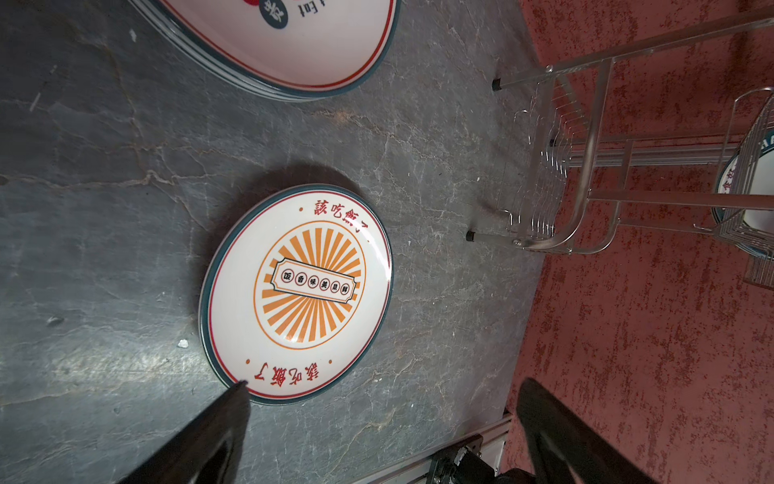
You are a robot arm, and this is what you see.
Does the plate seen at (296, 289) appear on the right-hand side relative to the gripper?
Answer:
Nope
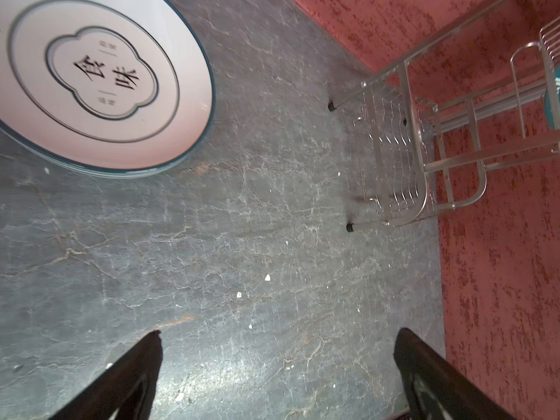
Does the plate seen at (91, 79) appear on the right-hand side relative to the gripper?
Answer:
Nope
